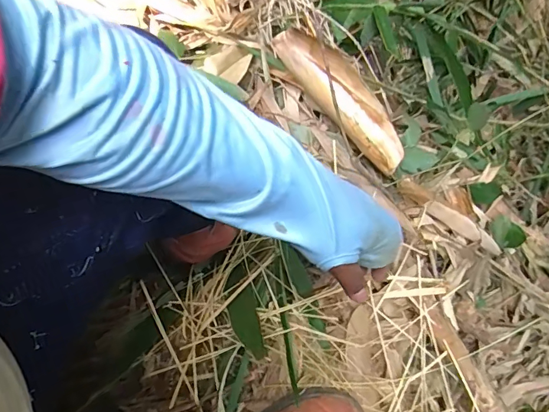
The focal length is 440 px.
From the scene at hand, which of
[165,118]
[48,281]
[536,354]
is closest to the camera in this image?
[165,118]

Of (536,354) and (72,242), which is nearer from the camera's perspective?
(72,242)

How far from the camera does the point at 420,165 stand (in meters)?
0.972

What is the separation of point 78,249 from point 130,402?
0.309 meters

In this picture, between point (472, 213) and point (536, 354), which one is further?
point (536, 354)

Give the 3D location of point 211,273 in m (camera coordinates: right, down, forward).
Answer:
(-0.101, 0.108, 0.697)

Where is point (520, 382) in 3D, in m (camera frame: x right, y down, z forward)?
(0.571, 0.409, 1.010)

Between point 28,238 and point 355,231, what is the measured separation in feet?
0.821

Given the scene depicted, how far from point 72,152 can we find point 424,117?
1.149m

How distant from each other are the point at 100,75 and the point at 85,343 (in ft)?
1.516

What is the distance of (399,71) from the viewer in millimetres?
1068

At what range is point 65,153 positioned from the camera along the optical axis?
252 mm

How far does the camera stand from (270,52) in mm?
908

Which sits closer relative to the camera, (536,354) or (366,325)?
(366,325)

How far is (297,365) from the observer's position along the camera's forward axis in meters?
0.666

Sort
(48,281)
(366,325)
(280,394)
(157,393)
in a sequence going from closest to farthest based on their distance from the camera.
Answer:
(48,281) < (157,393) < (280,394) < (366,325)

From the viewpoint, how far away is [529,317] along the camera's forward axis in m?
0.933

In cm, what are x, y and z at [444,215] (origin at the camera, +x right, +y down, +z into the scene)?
(33.6, 1.8, 86.3)

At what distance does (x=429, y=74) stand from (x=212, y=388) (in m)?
0.824

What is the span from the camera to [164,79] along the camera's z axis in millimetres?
266

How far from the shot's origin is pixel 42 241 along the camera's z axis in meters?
0.331

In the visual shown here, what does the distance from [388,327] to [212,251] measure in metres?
0.354

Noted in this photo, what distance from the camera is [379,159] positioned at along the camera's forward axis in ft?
2.946
